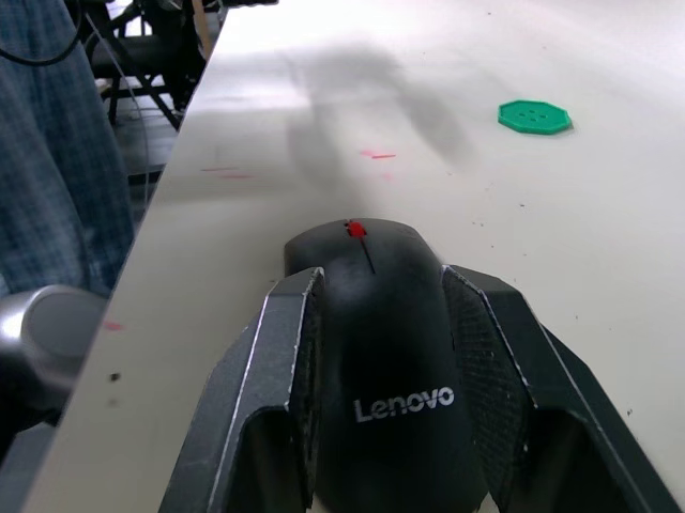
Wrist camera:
Prompt: Pixel (504, 404) — depth? Give it in centimeters. Number only.
Response: 6.2

Prompt: Pixel (51, 326) — depth? Give it in centimeters. Number only.
Response: 32.2

Prompt: Pixel (193, 146) — depth? Give it in centimeters. Number only.
Response: 28.4

Prompt: Pixel (392, 176) — depth? Give it in centimeters. Number only.
Response: 24.5

Prompt: Pixel (43, 33) — depth? Give it in centimeters. Number only.
Response: 70.7

